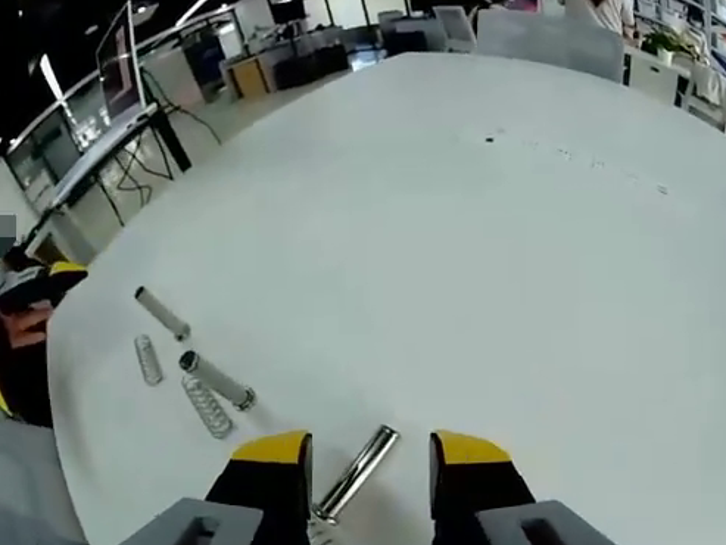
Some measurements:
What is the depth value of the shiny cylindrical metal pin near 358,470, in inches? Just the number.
5.2
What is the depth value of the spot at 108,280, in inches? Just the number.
13.2
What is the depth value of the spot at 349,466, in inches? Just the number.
5.3
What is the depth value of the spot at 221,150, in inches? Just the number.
20.6
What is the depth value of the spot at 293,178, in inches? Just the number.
13.8
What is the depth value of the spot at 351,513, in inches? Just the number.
4.7
